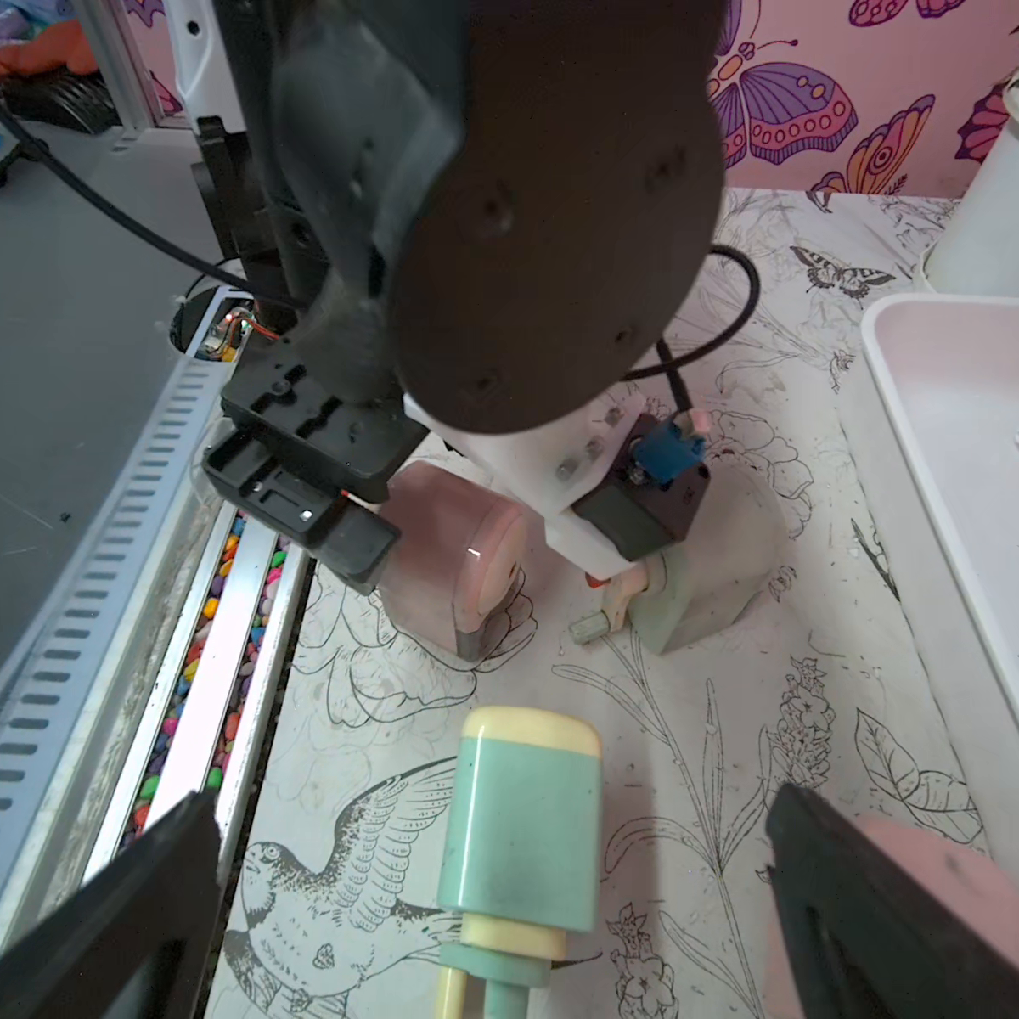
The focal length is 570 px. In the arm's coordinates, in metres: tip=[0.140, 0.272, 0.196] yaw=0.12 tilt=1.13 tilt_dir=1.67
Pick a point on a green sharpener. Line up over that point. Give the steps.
Green sharpener: at (525, 830)
Going straight down, the gripper lands at: (479, 900)
Error right in the picture ≈ 0.014 m
Error up in the picture ≈ 0.019 m
Picture right, in the arm's axes = (cos(yaw), sin(yaw)) = (cos(0.12), sin(0.12)) = (0.993, 0.120)
Picture up, in the arm's axes = (-sin(yaw), cos(yaw)) = (-0.120, 0.993)
Move = error right × picture right + error up × picture up = 0.014 × (0.993, 0.120) + 0.019 × (-0.120, 0.993) = (0.012, 0.021) m
Target = tip + move = (0.140, 0.272) + (0.012, 0.021) = (0.152, 0.293) m
Length of the move = √(0.012² + 0.021²) = 0.024 m
Lined up before the move (within 0.02 m)? 0.024 ≥ 0.02, so no
